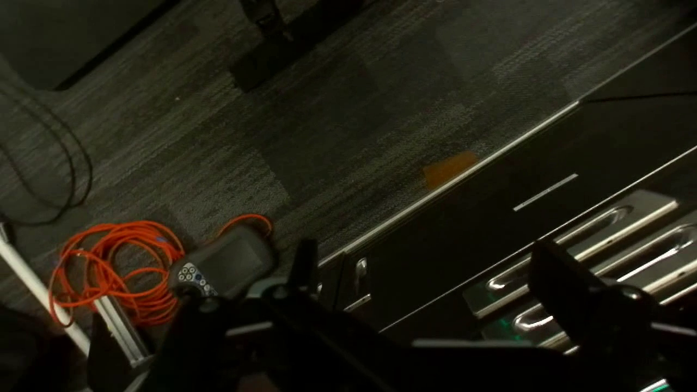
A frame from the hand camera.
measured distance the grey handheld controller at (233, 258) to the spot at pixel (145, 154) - 363 mm
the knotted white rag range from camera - knotted white rag not found
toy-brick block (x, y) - can't see any toy-brick block
